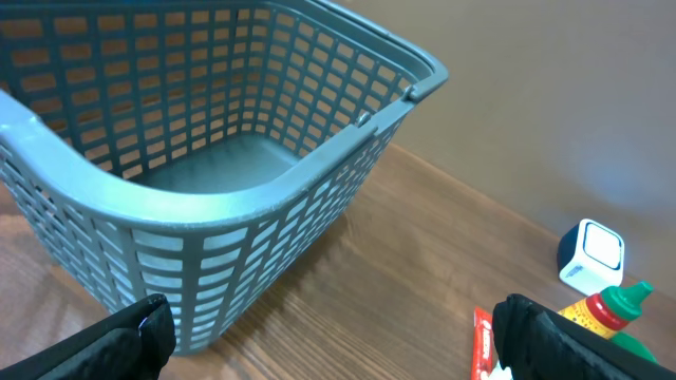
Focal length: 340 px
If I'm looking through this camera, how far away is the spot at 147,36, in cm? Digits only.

36.8

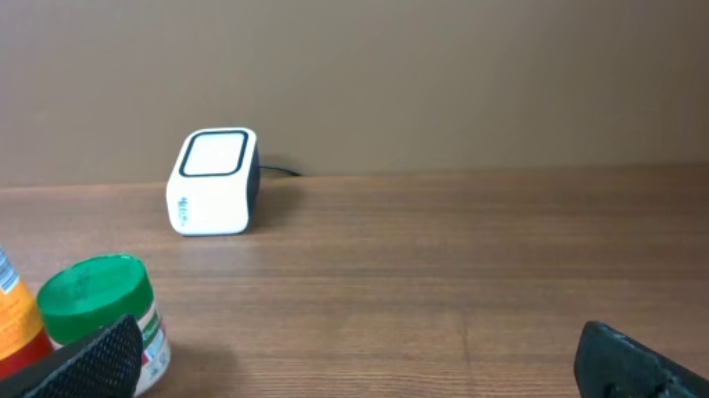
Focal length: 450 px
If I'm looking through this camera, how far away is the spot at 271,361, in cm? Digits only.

34.5

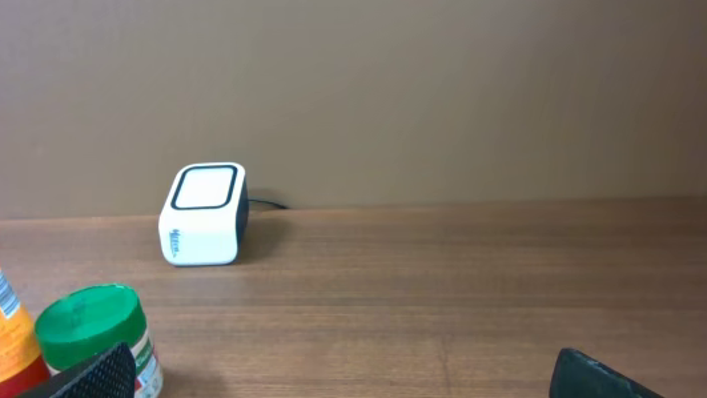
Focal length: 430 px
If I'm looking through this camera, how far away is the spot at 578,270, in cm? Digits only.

47.0

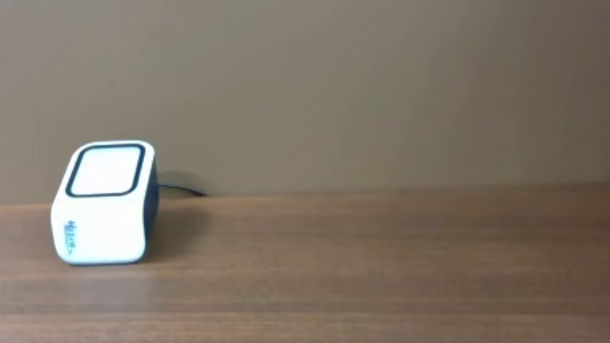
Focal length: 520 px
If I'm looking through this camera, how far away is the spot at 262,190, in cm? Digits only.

64.6

